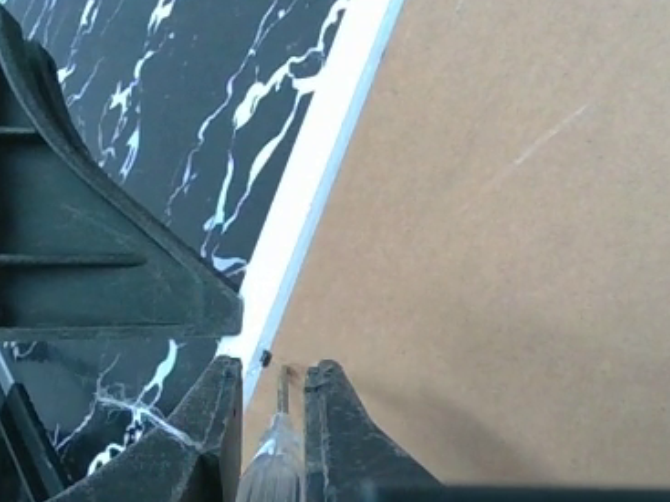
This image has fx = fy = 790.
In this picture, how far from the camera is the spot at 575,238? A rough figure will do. Roughly 7 in.
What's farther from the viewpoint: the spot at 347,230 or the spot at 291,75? The spot at 291,75.
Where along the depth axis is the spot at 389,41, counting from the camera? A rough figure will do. Roughly 9 in.
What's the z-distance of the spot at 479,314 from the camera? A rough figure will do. Roughly 8 in.
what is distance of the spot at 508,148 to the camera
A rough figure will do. Roughly 8 in.
